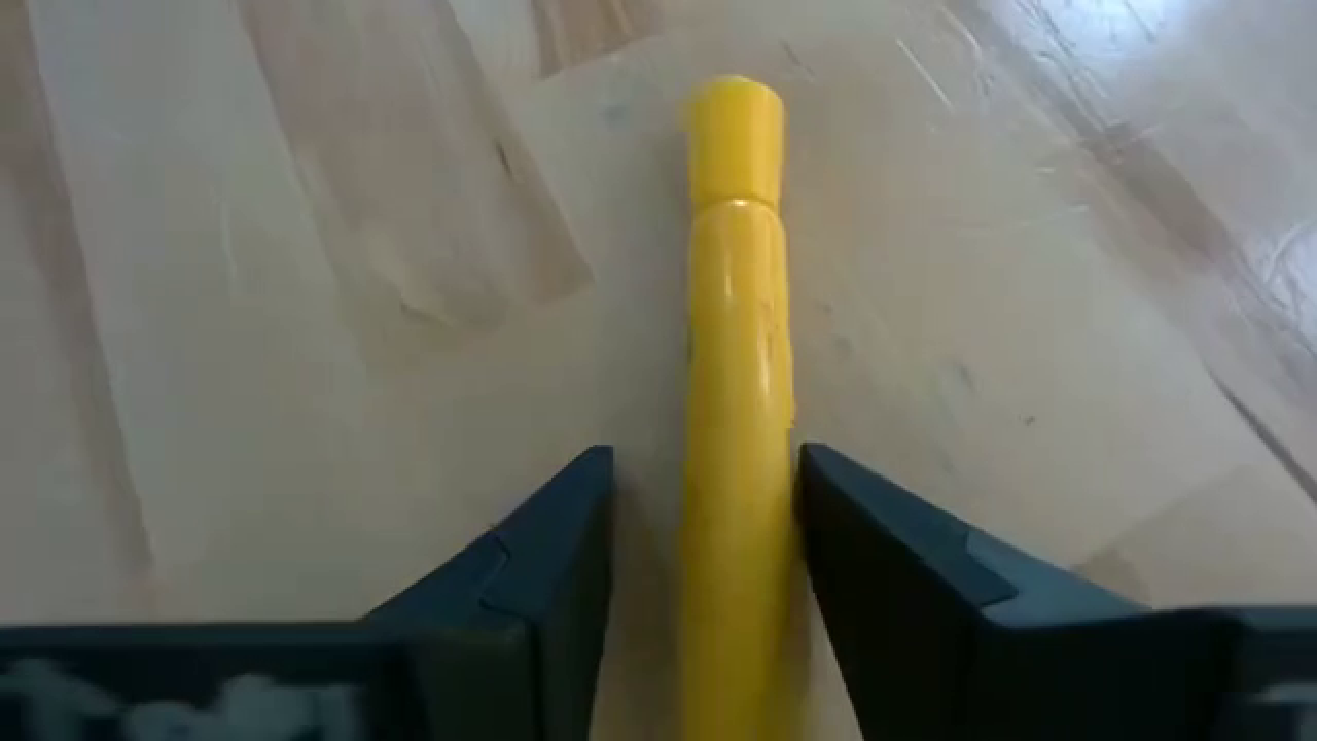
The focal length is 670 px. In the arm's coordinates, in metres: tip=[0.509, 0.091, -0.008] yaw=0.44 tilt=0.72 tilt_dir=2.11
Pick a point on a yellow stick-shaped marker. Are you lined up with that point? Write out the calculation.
Yellow stick-shaped marker: at (735, 353)
Going straight down, the gripper lands at: (719, 479)
Error right in the image: about 0.003 m
Error up in the image: about 0.015 m
Image right, in the arm's axes = (cos(yaw), sin(yaw)) = (cos(0.44), sin(0.44)) = (0.905, 0.426)
Image up, in the arm's axes = (-sin(yaw), cos(yaw)) = (-0.426, 0.905)
Move = error right * image right + error up * image up = 0.003 * (0.905, 0.426) + 0.015 * (-0.426, 0.905) = (-0.004, 0.015) m
New position = tip + move = (0.509, 0.091) + (-0.004, 0.015) = (0.505, 0.106) m
Distance to move = sqrt((-0.004)^2 + 0.015^2) = 0.016 m
Lined up (within 0.02 m)? 0.016 < 0.02, so yes
